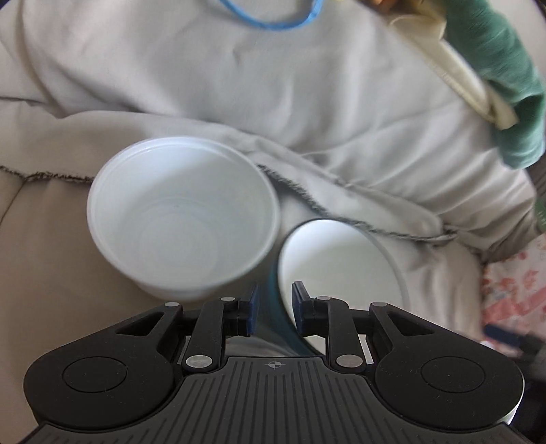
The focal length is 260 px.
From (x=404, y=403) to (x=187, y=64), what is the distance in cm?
36.2

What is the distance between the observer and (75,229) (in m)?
0.20

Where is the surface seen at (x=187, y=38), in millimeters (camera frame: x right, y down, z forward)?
(-107, -232, 241)

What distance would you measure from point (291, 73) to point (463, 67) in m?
0.26

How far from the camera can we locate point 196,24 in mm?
228

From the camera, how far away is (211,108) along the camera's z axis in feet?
1.04

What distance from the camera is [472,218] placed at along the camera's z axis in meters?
0.49

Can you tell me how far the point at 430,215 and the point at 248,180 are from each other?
406 millimetres

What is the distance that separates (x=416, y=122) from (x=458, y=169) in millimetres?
156

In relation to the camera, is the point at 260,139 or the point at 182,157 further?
the point at 260,139

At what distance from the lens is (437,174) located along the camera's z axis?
40.6 centimetres

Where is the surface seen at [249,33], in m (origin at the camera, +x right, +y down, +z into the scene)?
(-0.029, -0.233, 0.244)

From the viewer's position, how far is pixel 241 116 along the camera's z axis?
0.33 m

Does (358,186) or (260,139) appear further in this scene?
(358,186)

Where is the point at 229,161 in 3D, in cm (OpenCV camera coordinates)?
(-4.0, -5.9, 22.5)

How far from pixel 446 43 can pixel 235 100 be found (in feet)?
1.03

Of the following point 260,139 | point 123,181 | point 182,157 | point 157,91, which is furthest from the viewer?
point 260,139

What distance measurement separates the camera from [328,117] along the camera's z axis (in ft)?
1.07

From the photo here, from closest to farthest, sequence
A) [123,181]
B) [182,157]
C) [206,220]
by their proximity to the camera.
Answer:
[123,181] < [182,157] < [206,220]

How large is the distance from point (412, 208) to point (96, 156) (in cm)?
52.1

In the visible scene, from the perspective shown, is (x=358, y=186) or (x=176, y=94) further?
(x=358, y=186)

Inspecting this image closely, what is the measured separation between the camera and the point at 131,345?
6.2 centimetres

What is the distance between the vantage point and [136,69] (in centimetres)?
25.3
